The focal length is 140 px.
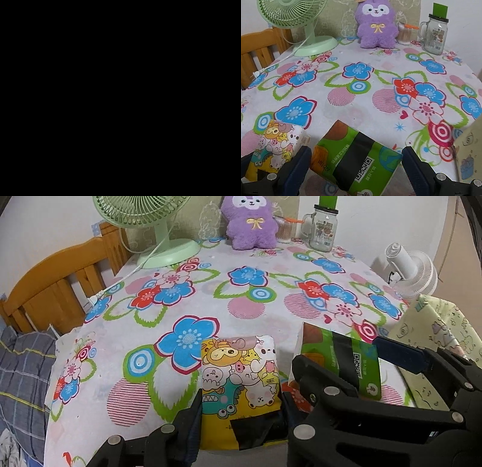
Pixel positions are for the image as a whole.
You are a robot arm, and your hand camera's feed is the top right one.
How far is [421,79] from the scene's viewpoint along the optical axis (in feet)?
1.024

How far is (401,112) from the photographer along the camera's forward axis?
0.772ft

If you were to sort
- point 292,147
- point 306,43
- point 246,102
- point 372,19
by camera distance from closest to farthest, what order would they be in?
point 292,147 → point 246,102 → point 372,19 → point 306,43

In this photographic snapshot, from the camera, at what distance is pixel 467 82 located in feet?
1.036

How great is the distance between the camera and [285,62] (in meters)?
0.414

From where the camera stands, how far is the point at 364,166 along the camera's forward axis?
103 mm

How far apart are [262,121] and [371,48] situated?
38.8 cm

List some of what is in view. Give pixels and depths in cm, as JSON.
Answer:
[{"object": "green tissue pack", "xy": [355, 160], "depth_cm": 10.6}]

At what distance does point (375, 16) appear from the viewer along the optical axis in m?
0.408

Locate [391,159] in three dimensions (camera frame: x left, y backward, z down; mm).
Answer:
(-25, -106, 50)

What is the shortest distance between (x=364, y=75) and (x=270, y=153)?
0.263 metres

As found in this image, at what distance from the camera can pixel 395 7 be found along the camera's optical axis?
1.549 ft

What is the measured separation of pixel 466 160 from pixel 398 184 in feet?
0.314

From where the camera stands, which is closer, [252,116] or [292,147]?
[292,147]

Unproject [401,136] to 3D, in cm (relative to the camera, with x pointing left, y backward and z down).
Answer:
(-6.1, -19.8, 5.7)

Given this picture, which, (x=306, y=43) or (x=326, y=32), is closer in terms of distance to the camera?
(x=306, y=43)

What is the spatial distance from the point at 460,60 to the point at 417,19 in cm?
24.0

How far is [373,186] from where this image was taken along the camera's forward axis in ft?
0.299
